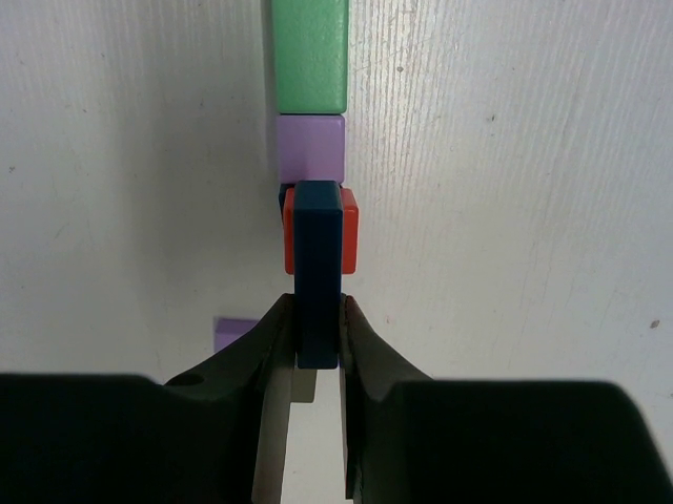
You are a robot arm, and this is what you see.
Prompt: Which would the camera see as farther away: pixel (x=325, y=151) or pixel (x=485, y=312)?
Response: pixel (x=485, y=312)

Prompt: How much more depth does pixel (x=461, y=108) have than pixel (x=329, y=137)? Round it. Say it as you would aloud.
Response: three centimetres

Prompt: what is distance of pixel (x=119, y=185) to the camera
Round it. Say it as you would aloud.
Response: twenty-one centimetres

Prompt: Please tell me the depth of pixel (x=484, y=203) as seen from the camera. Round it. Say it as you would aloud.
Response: twenty-three centimetres

